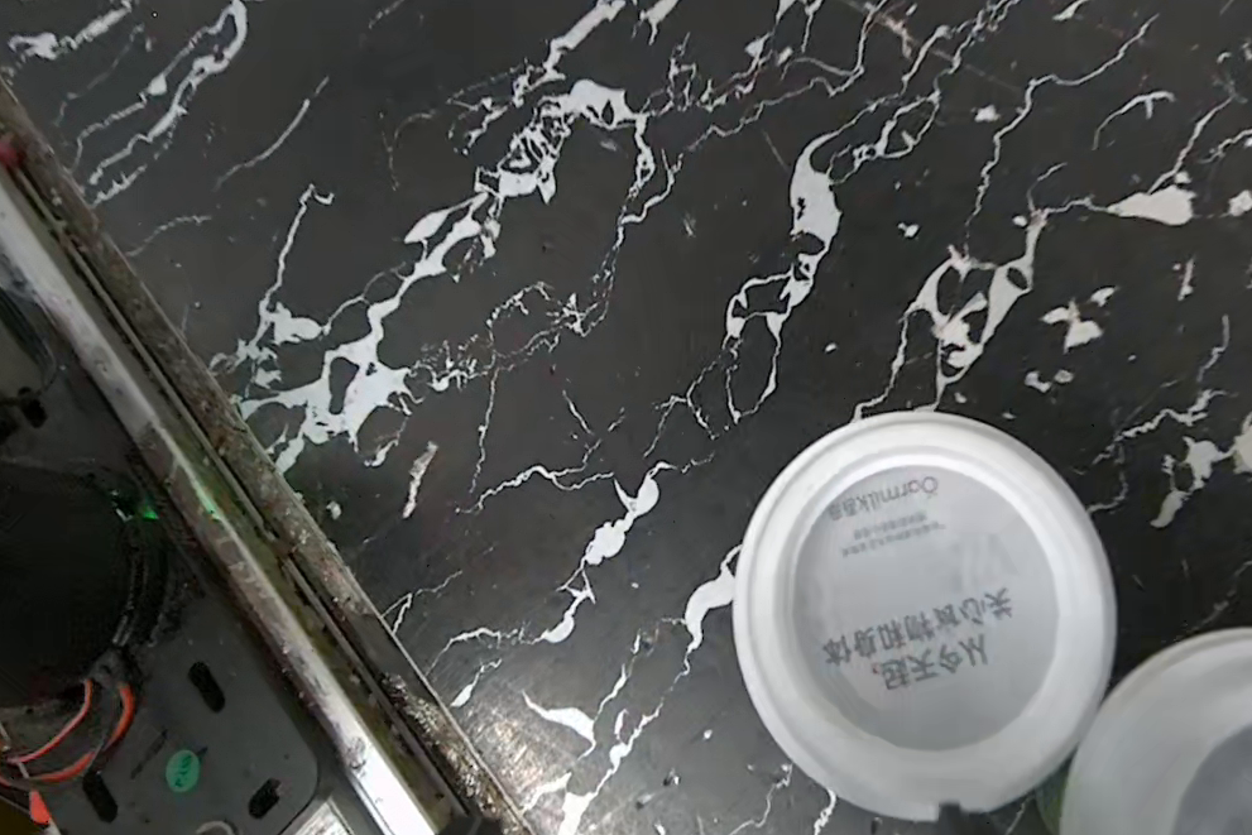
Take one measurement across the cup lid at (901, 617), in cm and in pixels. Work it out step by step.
Physical size ≈ 7.1 cm
Opposite edges: (736, 638), (1113, 591)
Apparent size = √((1113 - 736)² + (638 - 591)²) = 380 px
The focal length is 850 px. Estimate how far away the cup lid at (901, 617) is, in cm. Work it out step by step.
Distance from the camera = focal length × physical size / apparent size = 850 × 7.1 / 380 = 15.9 cm
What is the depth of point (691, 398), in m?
0.25
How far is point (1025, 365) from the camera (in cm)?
24.2
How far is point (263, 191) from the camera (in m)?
0.29
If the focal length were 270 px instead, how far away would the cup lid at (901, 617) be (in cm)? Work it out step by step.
Distance from the camera = focal length × physical size / apparent size = 270 × 7.1 / 380 = 5.0 cm
